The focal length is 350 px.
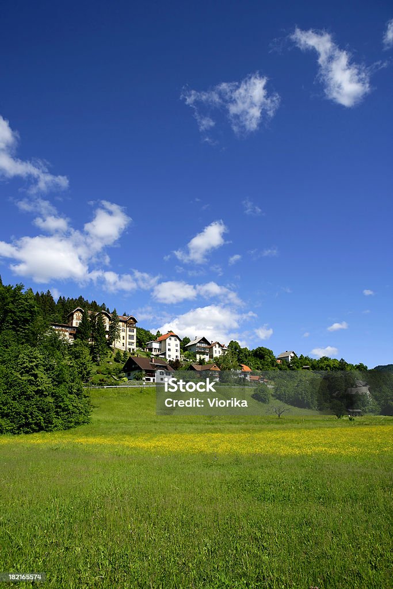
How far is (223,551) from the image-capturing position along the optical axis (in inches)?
299

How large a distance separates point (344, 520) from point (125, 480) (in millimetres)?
8717

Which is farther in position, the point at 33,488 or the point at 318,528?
the point at 33,488

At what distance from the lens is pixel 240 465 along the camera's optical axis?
60.3ft

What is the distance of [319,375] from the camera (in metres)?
79.0

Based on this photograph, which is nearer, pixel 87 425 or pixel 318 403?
pixel 87 425

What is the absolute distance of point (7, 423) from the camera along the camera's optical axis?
39.6 meters

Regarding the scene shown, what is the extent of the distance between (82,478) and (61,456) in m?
7.38

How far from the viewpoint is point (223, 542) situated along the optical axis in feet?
26.4

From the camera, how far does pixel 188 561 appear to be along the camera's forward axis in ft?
23.7

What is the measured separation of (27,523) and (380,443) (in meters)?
27.2

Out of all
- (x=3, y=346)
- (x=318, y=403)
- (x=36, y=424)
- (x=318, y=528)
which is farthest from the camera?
(x=318, y=403)

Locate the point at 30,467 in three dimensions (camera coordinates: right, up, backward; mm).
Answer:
(-8276, -8606, -17391)

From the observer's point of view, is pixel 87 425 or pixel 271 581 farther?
pixel 87 425

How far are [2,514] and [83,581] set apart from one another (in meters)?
5.05

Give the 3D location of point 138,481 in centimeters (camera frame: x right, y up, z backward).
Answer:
(-236, -758, -1419)

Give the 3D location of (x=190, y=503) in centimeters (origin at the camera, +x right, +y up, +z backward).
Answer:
(-18, -658, -1099)

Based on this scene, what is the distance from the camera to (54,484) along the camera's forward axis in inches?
531

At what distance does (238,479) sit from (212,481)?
1238mm

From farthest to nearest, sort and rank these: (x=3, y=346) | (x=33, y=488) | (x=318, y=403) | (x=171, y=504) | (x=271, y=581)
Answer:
(x=318, y=403)
(x=3, y=346)
(x=33, y=488)
(x=171, y=504)
(x=271, y=581)

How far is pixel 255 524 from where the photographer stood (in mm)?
9172

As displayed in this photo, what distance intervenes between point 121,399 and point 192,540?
61.9 m

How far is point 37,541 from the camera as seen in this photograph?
8.27 metres
